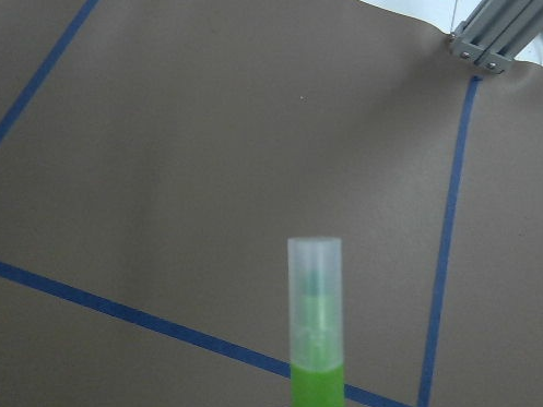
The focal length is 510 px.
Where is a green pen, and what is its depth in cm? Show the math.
Location: (315, 255)
Opposite edges: (291, 333), (341, 332)
Apparent size = sqrt((341 - 291)**2 + (333 - 332)**2) = 50 px
Physical size ~ 1.5 cm
Depth = focal length * physical size / apparent size = 510 * 1.5 / 50 = 15.3 cm
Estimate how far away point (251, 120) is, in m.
0.479
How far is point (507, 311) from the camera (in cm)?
45.0
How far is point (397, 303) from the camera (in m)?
0.432
